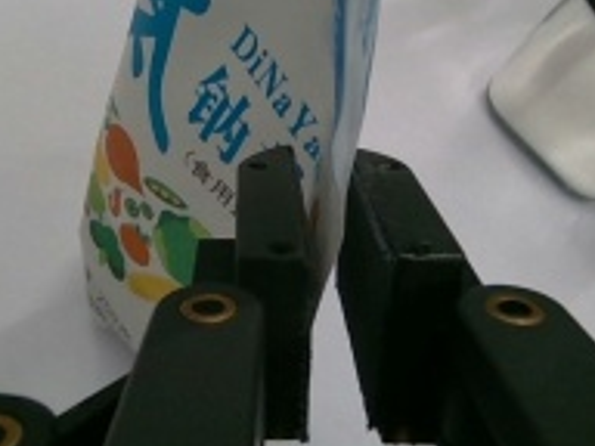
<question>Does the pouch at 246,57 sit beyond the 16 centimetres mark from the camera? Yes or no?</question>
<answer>no</answer>
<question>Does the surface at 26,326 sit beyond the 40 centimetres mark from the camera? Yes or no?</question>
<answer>no</answer>
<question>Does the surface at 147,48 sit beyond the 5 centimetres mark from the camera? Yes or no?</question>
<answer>yes</answer>
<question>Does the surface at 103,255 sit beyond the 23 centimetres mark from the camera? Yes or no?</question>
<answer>no</answer>
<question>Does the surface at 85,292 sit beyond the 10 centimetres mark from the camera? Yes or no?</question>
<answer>yes</answer>
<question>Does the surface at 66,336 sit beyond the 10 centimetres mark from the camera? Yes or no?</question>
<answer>yes</answer>
